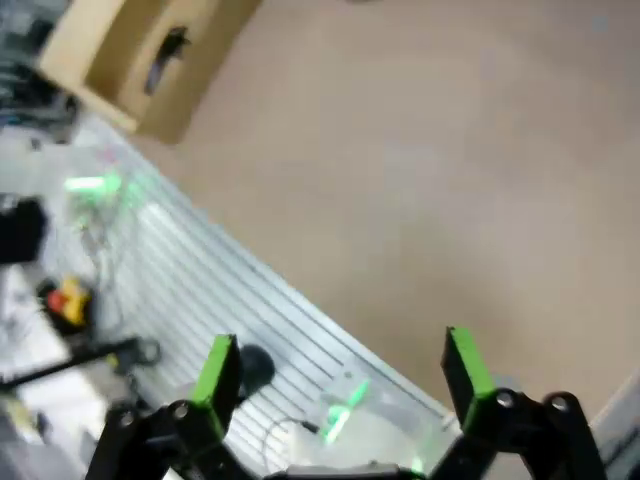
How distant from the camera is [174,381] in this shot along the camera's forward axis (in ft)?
2.261

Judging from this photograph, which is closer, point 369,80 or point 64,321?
point 369,80

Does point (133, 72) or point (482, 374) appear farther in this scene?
point (133, 72)

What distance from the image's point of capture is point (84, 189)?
2.188ft

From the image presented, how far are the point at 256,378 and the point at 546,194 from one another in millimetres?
486

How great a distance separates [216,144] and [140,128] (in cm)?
10.3

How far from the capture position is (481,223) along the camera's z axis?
352 millimetres

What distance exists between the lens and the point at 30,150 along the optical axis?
53.8 cm

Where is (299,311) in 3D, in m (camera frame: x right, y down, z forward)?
(-0.033, 0.103, 0.586)

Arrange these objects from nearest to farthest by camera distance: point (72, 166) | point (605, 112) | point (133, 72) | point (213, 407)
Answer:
1. point (213, 407)
2. point (605, 112)
3. point (133, 72)
4. point (72, 166)

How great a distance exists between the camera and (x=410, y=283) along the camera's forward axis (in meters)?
0.381

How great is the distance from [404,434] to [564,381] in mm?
254

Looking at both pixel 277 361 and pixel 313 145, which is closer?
pixel 313 145

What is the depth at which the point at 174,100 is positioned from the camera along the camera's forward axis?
41.6 centimetres

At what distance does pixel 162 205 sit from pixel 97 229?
210mm

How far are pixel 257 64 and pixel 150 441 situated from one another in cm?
44.9

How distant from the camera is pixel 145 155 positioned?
49.7 centimetres

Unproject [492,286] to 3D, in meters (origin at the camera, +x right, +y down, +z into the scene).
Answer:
(0.179, 0.040, 0.351)

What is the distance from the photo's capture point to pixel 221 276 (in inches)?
24.81

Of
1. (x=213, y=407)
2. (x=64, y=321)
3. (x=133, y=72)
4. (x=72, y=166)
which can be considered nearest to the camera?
(x=213, y=407)

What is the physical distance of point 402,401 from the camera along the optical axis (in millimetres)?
518

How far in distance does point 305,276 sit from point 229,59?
30.7cm

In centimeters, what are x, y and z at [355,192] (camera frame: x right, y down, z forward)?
(3.9, -6.0, 39.6)
